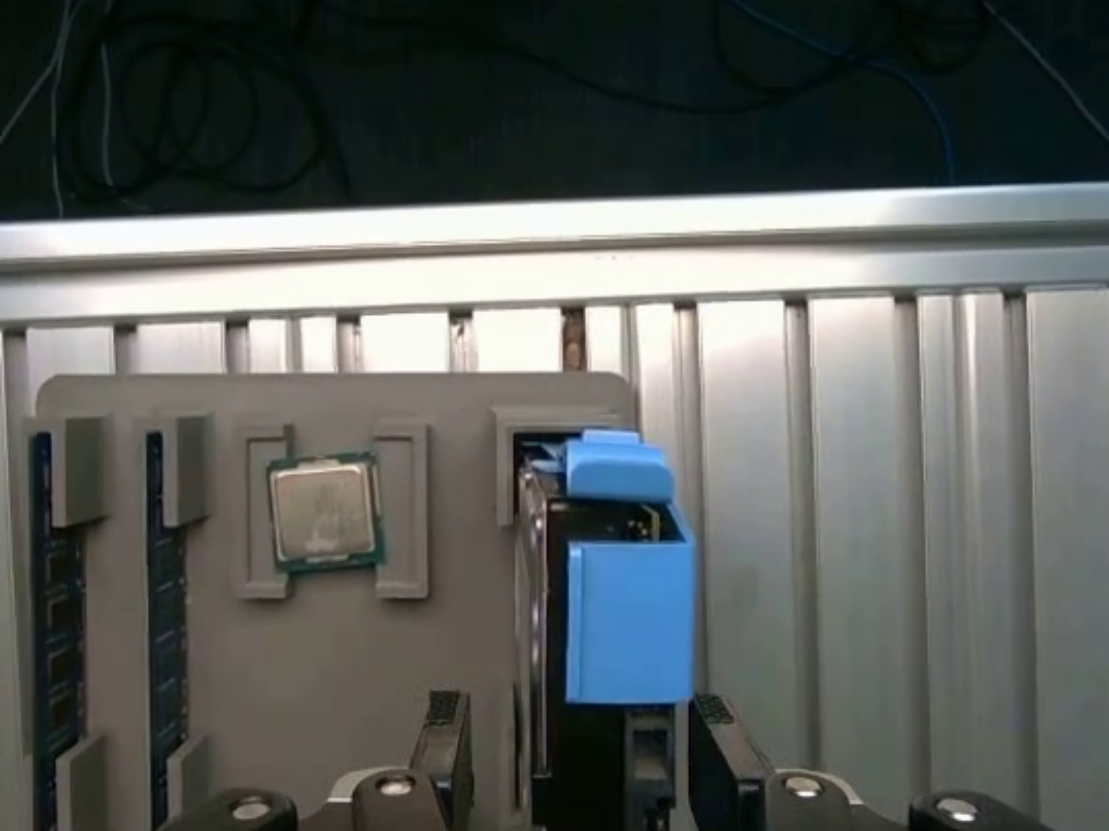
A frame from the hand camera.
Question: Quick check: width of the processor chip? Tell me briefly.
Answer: About 3.5 cm, judging by the image.

